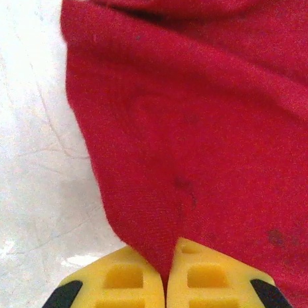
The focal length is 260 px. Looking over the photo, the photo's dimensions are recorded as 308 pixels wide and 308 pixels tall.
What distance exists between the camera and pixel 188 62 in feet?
0.363

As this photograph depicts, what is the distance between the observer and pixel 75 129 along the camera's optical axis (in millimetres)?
118

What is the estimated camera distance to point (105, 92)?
0.374ft

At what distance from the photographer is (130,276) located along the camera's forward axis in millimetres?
71

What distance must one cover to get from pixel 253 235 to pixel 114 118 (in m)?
0.090

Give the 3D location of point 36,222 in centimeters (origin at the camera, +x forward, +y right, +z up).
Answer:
(11.9, -5.3, -3.1)

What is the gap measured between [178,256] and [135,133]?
57 mm

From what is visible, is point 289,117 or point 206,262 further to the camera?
point 289,117

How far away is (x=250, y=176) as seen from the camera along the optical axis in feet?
0.424

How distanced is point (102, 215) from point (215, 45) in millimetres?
96

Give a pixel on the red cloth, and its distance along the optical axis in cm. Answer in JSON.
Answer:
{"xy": [233, 126], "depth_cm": 12.5}

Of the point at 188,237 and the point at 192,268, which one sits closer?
the point at 192,268

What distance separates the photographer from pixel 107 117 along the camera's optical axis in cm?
11.2

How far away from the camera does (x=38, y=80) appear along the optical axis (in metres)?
0.114

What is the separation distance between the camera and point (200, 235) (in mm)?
126

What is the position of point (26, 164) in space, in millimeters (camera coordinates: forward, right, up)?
(116, -56, -5)

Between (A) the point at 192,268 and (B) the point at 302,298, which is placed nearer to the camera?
(A) the point at 192,268

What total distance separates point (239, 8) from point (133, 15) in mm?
50
